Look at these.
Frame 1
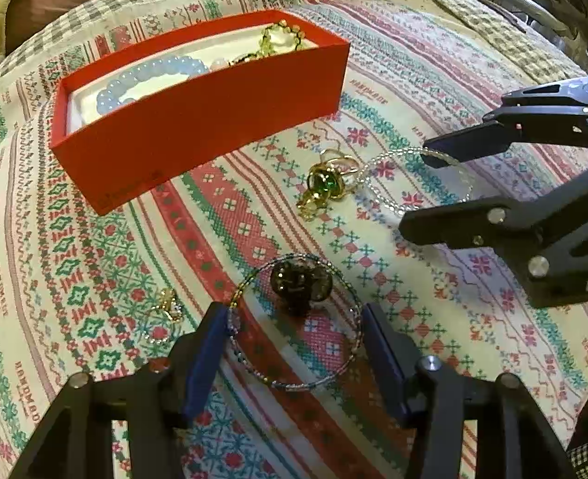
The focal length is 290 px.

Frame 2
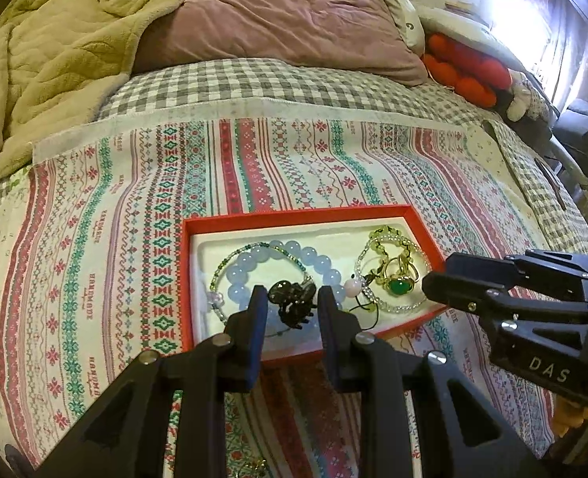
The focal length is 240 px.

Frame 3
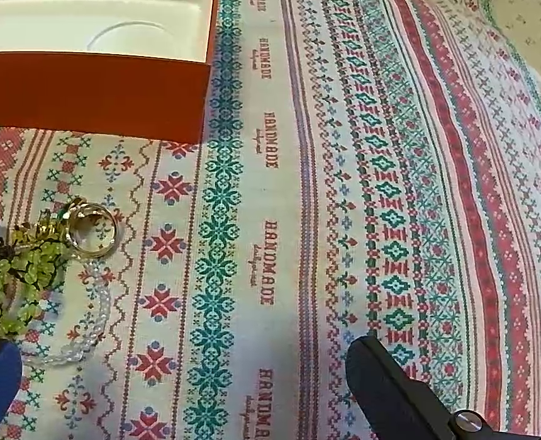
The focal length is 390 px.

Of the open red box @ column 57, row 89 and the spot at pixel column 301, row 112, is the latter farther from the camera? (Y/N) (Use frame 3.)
Y
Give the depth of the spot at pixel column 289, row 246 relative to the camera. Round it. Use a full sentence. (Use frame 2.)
The distance between the lens and the spot at pixel column 289, row 246 is 0.16m.
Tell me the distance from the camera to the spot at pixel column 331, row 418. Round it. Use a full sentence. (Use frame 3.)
In camera coordinates, the spot at pixel column 331, row 418 has a depth of 0.15m.
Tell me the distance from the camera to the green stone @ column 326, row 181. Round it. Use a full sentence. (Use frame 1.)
Along the camera's viewing axis, the green stone @ column 326, row 181 is 0.15m out.
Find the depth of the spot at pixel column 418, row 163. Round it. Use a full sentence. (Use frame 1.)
By my estimate, the spot at pixel column 418, row 163 is 0.17m from the camera.
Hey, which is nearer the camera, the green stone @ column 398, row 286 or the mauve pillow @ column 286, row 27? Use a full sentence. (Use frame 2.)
In the depth comparison of the green stone @ column 398, row 286 and the mauve pillow @ column 286, row 27, the closer one is the green stone.
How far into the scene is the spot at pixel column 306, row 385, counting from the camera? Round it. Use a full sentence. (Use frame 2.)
The distance between the lens and the spot at pixel column 306, row 385 is 0.14m.
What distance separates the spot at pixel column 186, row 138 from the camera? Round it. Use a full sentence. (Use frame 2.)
The z-distance from the camera to the spot at pixel column 186, row 138 is 0.25m.
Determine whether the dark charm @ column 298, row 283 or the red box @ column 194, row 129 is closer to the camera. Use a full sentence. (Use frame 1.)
Of the two, the dark charm @ column 298, row 283 and the red box @ column 194, row 129, the one nearest the camera is the dark charm.
